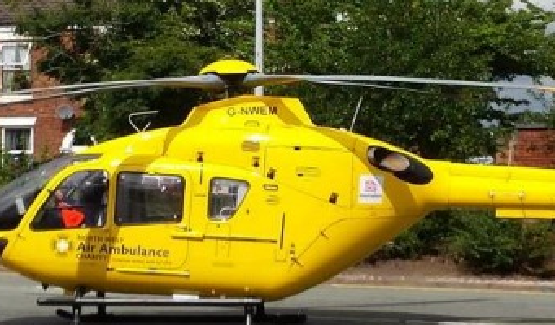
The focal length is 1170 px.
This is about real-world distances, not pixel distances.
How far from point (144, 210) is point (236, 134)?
4.25 feet

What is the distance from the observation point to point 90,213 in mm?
12708

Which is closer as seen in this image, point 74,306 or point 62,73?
point 74,306

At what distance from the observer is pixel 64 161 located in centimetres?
1305

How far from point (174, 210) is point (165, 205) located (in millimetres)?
118

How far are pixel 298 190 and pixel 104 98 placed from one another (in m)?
15.4

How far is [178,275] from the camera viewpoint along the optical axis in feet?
41.2

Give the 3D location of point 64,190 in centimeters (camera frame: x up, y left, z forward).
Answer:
(-31, 231, 1278)

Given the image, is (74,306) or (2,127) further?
(2,127)

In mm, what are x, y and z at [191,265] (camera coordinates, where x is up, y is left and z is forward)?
(-1105, 921, 12543)

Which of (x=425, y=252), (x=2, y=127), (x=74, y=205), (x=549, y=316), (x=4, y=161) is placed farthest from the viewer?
(x=2, y=127)

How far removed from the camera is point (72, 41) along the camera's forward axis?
30.3 m

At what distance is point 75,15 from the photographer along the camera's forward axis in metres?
29.7

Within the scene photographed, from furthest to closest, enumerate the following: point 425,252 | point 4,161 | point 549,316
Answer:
point 4,161
point 425,252
point 549,316

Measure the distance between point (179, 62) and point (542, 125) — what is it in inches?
346

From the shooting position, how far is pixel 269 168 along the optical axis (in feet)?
41.4

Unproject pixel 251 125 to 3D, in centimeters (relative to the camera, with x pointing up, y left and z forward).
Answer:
(40, 28, 1279)

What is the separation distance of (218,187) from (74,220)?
161cm

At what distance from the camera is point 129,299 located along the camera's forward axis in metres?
13.5

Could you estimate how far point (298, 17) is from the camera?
27619 mm

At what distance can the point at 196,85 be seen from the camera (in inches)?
468

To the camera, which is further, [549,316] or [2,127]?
[2,127]

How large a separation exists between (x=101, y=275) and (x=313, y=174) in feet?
8.25
